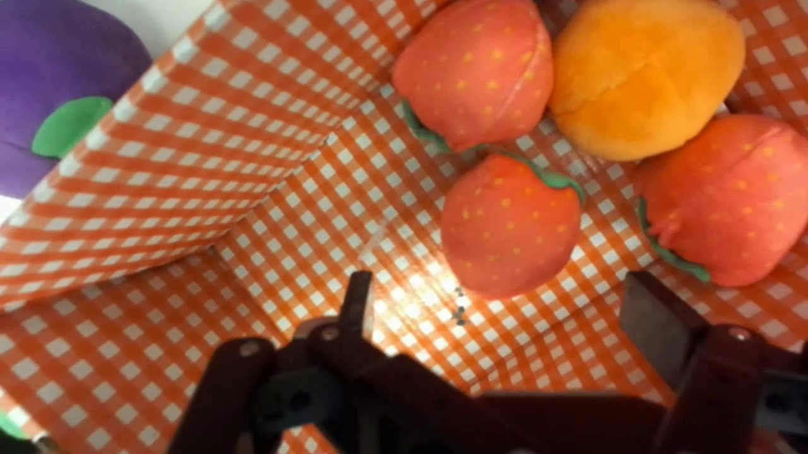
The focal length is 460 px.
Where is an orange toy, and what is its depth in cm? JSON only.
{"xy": [647, 75], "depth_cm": 13.8}
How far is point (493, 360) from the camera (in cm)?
22.2
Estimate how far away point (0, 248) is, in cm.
12.1
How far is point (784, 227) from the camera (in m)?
0.143
